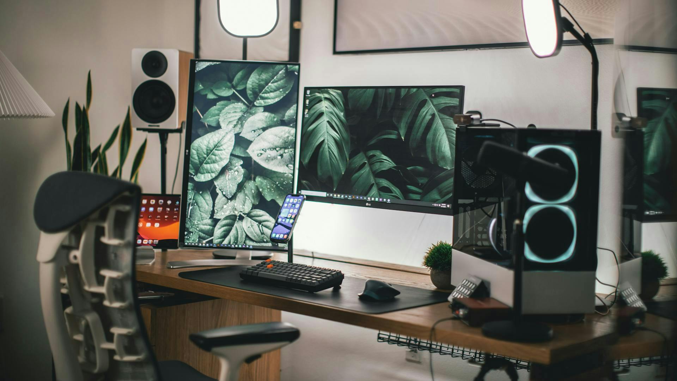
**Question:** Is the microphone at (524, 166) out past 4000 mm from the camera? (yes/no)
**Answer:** no

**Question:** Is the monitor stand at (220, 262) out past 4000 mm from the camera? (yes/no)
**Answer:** no

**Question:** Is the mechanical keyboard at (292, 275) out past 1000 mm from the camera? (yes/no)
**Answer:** yes

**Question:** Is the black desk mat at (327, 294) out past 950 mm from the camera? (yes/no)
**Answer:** yes

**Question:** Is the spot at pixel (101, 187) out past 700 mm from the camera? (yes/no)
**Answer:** yes

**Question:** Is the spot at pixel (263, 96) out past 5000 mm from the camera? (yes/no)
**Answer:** no

